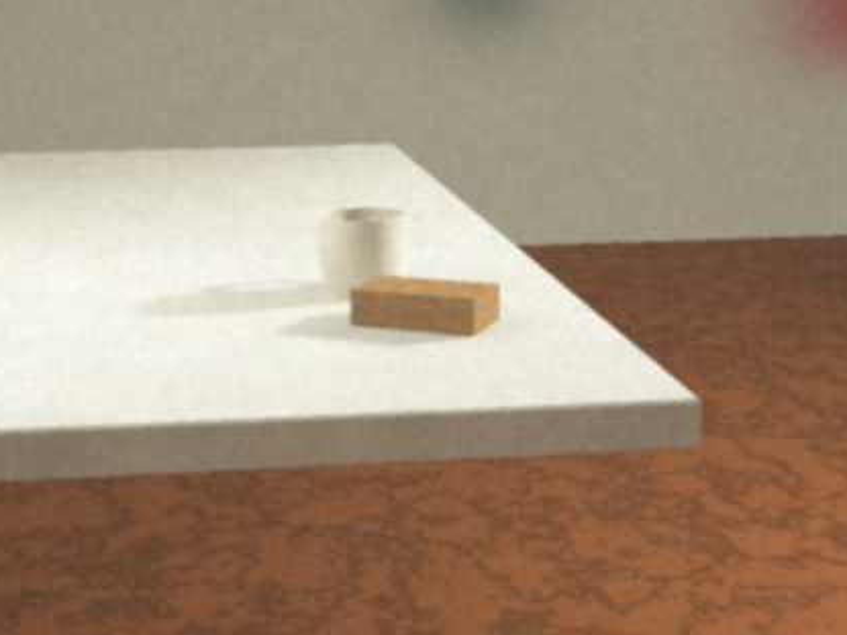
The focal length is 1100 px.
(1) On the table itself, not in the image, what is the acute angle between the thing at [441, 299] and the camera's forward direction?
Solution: 67°.
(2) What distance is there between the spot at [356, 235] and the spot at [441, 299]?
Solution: 4.9 inches.
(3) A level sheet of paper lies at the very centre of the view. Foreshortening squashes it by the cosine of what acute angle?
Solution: 76°.
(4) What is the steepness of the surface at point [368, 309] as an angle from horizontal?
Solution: 90°.
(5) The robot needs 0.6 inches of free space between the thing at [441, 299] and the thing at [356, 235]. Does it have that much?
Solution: Yep.
